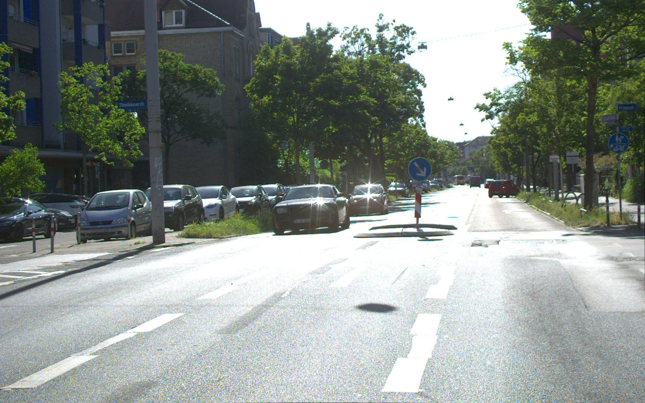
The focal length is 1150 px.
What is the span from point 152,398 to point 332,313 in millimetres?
4826

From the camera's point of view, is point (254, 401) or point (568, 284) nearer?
point (254, 401)

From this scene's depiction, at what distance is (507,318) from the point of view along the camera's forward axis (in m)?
12.3

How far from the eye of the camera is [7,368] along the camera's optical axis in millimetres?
9685

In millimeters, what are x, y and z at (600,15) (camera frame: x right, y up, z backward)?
(8435, 5432, -34648)

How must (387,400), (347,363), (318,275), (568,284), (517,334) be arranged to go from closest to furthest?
(387,400), (347,363), (517,334), (568,284), (318,275)

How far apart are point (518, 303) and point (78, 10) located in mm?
61109

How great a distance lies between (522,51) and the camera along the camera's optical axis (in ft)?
117

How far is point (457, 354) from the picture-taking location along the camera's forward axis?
396 inches

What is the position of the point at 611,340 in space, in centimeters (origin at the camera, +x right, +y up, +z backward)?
(271, -132, -1070)

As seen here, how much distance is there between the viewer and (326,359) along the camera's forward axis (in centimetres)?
977

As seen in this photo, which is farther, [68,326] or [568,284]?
[568,284]

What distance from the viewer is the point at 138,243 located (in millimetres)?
29297

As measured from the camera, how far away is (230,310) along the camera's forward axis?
1301cm

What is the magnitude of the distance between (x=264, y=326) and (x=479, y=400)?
426 cm

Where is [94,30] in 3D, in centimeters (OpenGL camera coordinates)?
(-1389, 1022, -7079)

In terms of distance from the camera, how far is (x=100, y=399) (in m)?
8.01

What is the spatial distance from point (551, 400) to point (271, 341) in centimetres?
348

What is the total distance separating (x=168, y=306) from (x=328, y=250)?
409 inches

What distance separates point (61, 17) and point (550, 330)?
62793mm

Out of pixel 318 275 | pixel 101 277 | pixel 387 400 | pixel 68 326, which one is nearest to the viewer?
pixel 387 400

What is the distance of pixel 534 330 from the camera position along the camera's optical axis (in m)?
11.4

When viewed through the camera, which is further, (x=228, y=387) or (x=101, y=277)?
(x=101, y=277)
